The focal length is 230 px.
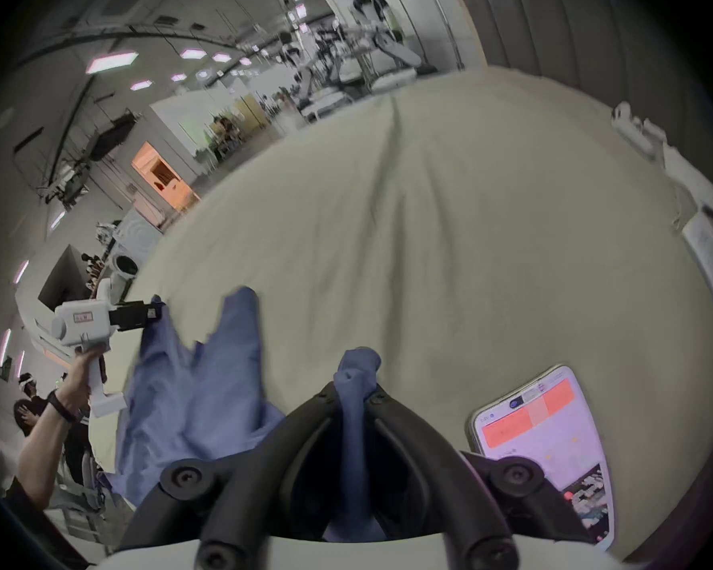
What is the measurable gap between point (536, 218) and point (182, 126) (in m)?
8.61

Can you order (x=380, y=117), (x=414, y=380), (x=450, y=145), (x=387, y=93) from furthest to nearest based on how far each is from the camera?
(x=387, y=93) → (x=380, y=117) → (x=450, y=145) → (x=414, y=380)

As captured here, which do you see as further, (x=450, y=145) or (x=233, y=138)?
(x=233, y=138)

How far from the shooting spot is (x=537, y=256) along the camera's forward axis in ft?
0.44

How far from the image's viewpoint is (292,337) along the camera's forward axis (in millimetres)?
188

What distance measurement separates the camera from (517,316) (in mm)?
124

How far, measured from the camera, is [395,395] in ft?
0.43

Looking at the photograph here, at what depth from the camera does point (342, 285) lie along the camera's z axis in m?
0.20

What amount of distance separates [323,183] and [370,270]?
202 mm

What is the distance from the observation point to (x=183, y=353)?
0.23 m

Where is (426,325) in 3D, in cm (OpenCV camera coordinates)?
(4.7, 2.7, 14.8)

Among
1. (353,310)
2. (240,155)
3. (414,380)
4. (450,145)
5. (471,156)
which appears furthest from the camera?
(240,155)

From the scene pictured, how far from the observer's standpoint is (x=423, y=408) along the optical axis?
12.1 cm

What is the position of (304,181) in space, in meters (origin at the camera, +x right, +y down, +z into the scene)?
(-0.087, -0.177, 0.359)

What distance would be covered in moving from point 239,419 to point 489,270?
20.9 cm

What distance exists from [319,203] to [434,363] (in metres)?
0.25

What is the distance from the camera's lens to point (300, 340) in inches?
7.22

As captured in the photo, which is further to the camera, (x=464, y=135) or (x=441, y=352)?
(x=464, y=135)

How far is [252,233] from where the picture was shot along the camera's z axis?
0.33 metres

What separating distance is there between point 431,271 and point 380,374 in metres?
0.09

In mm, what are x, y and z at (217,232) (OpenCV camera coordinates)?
(-297, -115, 424)

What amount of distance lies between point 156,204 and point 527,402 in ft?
29.55

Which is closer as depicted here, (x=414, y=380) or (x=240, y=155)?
(x=414, y=380)
